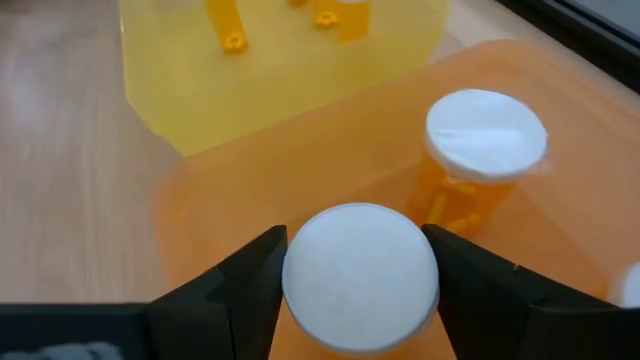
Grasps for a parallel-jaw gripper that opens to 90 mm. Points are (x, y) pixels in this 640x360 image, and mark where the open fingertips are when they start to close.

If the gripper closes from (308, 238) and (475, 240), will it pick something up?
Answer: No

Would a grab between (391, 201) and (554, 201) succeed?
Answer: Yes

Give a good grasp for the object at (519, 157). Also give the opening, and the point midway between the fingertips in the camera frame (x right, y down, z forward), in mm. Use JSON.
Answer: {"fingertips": [[397, 146], [542, 201]], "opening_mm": 68, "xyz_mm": [67, -5, 152]}

